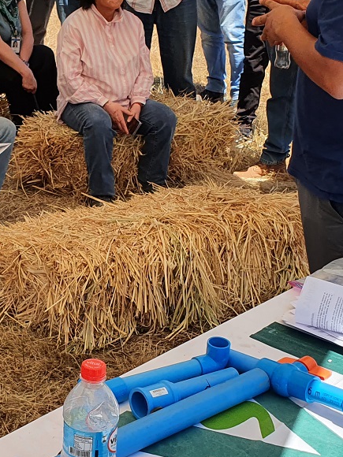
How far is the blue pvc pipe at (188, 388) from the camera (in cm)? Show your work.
Opposite edges: (130, 409), (234, 368)
Physical span ≈ 20.7 cm
Span in the image = √((234 − 130)² + (409 − 368)²) = 112 px
Focal length ≈ 850 px
Distance from the camera = focal length × physical span / span in the image = 850 × 20.7 / 112 = 157.1 cm
